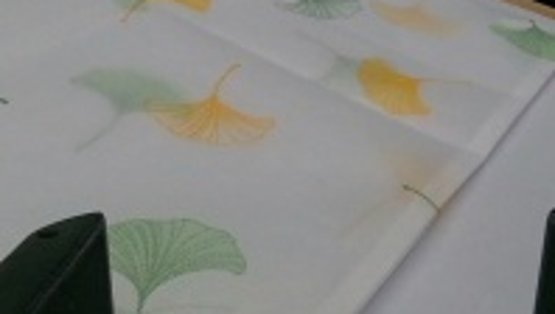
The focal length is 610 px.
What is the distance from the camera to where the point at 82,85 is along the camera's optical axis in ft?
0.910

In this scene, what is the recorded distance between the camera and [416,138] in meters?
0.278

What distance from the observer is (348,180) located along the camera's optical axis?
24.9cm

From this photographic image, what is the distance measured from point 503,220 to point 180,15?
200mm

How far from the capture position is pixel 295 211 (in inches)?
9.11

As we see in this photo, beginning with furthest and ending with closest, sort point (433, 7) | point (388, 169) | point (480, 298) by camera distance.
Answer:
point (433, 7)
point (388, 169)
point (480, 298)

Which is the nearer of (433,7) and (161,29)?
(161,29)

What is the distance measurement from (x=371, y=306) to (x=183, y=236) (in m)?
0.069

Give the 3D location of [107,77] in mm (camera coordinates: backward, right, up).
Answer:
(-285, -78, 37)

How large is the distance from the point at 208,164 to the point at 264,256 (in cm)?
5.2

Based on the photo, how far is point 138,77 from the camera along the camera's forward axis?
0.288 m

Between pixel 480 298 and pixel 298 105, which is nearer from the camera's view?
pixel 480 298

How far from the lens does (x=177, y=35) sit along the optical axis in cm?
32.3

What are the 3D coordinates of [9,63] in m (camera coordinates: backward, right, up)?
(-0.284, -0.124, 0.043)

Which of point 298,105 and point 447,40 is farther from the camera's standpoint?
point 447,40

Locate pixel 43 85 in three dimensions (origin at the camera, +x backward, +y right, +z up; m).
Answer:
(-0.273, -0.104, 0.031)

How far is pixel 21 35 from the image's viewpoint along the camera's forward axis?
303 millimetres

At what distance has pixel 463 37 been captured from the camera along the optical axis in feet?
1.198

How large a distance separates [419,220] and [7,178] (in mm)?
158

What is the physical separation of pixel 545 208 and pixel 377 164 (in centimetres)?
7.3

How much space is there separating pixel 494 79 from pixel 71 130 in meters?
0.219

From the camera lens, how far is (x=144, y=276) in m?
0.198

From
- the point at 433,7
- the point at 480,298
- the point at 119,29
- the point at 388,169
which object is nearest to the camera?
the point at 480,298
